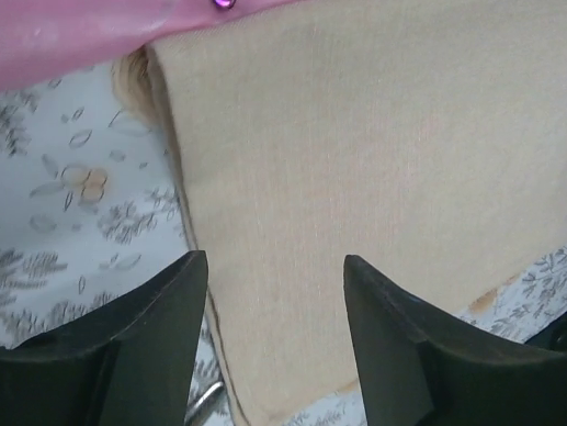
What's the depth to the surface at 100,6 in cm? 13.8
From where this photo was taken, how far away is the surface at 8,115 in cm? 14.4
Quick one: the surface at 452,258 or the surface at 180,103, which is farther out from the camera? surface at 452,258
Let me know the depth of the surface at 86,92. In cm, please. 15.5
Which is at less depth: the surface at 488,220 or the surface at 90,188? surface at 90,188
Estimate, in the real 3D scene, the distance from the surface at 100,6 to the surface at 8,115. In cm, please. 4.9
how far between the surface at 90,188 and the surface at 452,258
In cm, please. 25.8
